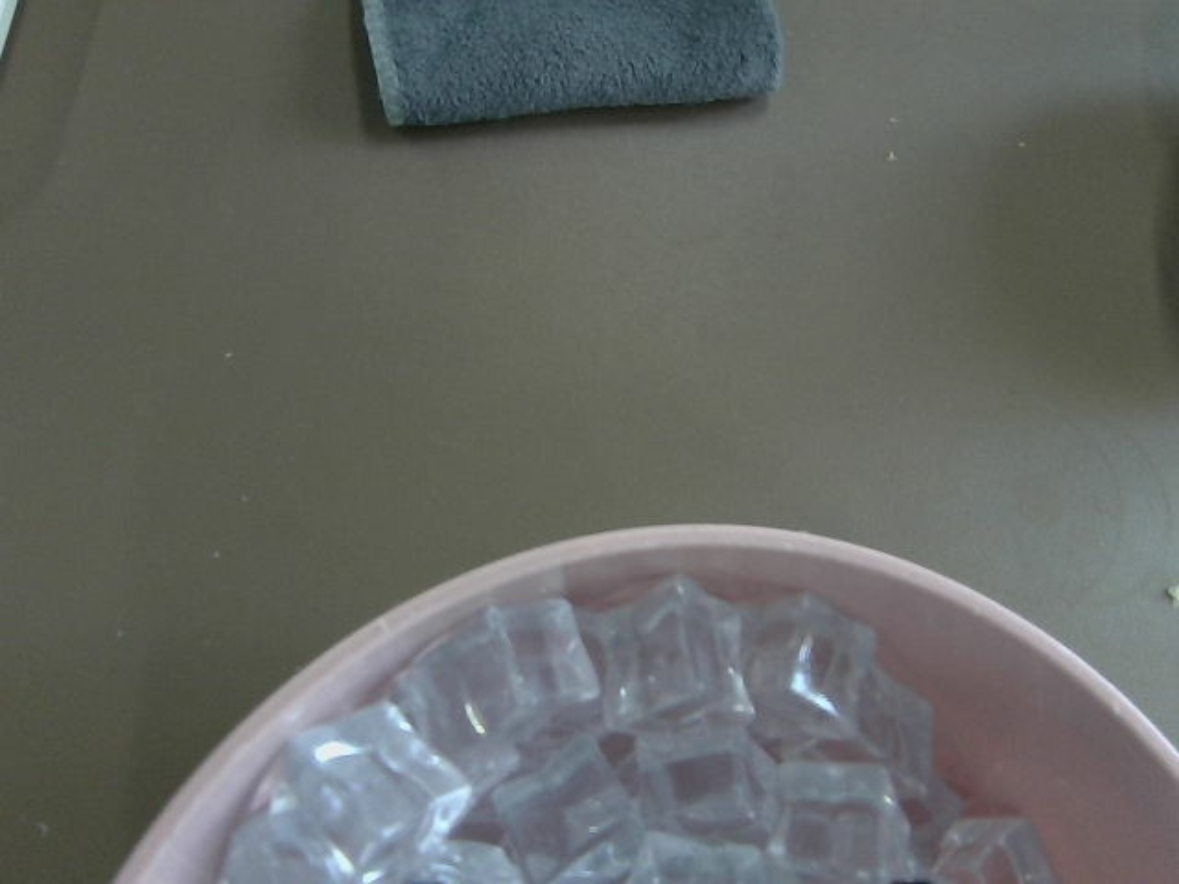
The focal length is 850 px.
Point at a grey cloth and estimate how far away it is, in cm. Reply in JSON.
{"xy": [573, 56], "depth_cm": 25.1}
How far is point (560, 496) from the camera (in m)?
0.24
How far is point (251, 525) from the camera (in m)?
0.23
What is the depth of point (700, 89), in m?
0.26
